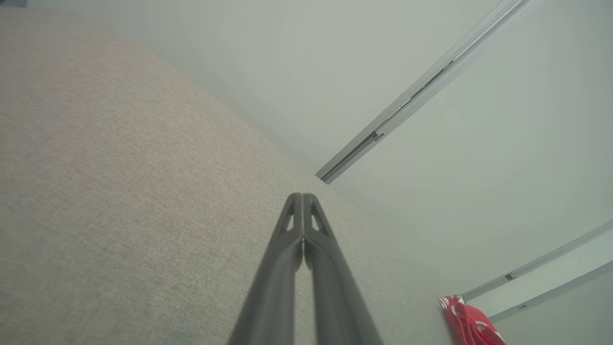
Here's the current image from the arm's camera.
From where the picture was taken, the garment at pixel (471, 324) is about 0.420 meters away.
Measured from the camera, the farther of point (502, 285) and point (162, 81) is point (502, 285).
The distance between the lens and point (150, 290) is 0.156 meters.
